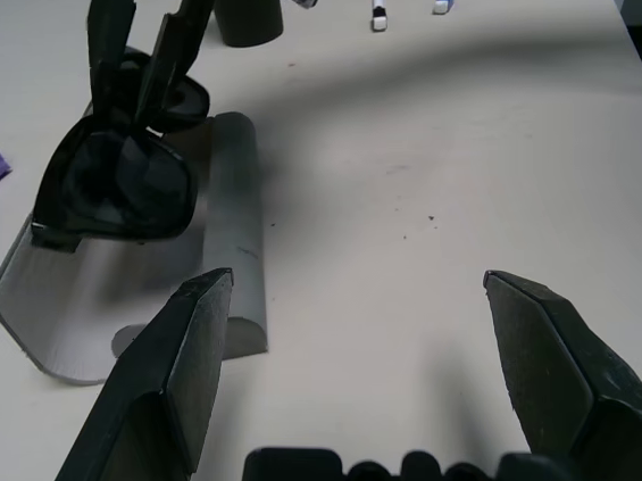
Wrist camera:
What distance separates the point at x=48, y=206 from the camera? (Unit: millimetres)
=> 160 millimeters
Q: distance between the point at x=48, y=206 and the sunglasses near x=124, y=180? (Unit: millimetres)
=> 28 millimeters
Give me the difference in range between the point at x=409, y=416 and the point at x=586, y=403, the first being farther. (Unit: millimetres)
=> 75 millimeters
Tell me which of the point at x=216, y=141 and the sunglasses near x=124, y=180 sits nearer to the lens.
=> The sunglasses near x=124, y=180
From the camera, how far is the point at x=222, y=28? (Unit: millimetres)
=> 407 millimeters
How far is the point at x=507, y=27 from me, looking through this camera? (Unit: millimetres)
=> 360 millimeters
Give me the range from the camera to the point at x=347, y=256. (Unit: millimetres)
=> 204 millimeters
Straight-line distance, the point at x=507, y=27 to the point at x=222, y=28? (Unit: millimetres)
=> 249 millimeters
